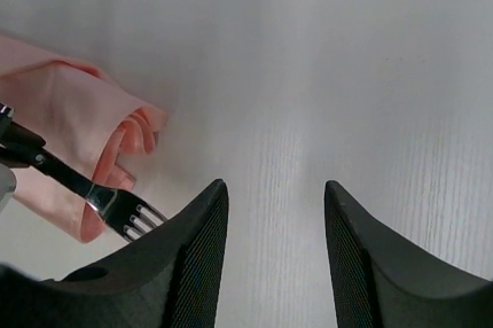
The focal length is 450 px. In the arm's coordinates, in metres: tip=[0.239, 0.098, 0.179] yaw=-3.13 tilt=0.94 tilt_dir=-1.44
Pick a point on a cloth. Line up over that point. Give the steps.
Cloth: at (64, 99)
Where the gripper would land: (312, 172)
Gap right in the image ≈ -0.164 m
Gap up in the image ≈ 0.048 m
Image right, in the arm's axes = (cos(yaw), sin(yaw)) = (cos(-3.13), sin(-3.13)) = (-1.000, -0.012)
Image up, in the arm's axes = (-sin(yaw), cos(yaw)) = (0.012, -1.000)
Move = gap right × image right + gap up × image up = -0.164 × (-1.000, -0.012) + 0.048 × (0.012, -1.000) = (0.165, -0.046) m
Target = tip + move = (0.239, 0.098) + (0.165, -0.046) = (0.404, 0.052) m
Length of the move = √(0.165² + (-0.046)²) = 0.171 m
Lined up to begin with (within 0.02 m)? 0.171 ≥ 0.02, so no
